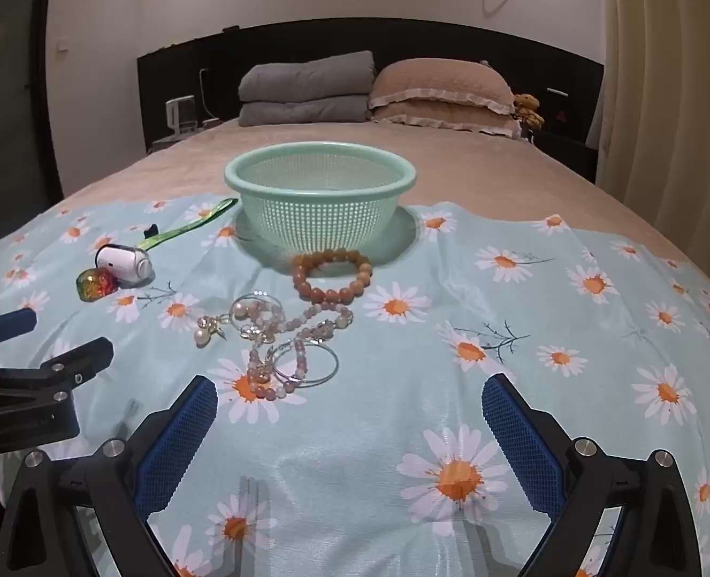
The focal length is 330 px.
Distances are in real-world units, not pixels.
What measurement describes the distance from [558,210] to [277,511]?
0.565 meters

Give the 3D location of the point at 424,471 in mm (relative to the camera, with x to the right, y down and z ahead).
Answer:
(36, 94, 149)

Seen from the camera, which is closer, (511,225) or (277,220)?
(277,220)

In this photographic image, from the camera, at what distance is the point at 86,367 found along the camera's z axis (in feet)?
0.409

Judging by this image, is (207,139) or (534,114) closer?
(207,139)

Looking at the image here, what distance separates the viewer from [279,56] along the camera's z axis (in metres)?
1.503

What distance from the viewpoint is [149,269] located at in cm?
28.8

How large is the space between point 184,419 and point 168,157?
98.8cm

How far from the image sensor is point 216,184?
521 mm

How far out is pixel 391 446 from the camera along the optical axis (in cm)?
16.0

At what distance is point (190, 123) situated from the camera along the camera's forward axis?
157.4 cm

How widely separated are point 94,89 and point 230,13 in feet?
3.215

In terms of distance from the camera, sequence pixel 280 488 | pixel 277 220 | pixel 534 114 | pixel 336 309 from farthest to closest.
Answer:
pixel 534 114, pixel 277 220, pixel 336 309, pixel 280 488

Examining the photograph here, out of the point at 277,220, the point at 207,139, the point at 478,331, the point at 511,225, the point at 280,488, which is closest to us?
the point at 280,488

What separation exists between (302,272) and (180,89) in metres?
2.174

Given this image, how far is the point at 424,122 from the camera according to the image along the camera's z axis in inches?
51.14

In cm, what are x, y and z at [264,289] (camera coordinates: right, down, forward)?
(-7.9, 0.1, 28.2)

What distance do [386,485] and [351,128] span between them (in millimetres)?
1206

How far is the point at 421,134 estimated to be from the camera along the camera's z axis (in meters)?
1.061

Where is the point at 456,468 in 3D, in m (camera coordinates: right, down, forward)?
(0.054, 0.094, 0.149)

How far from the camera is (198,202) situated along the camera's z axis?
0.426 meters

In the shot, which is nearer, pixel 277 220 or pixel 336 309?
pixel 336 309

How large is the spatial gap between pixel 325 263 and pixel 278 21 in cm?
193.1
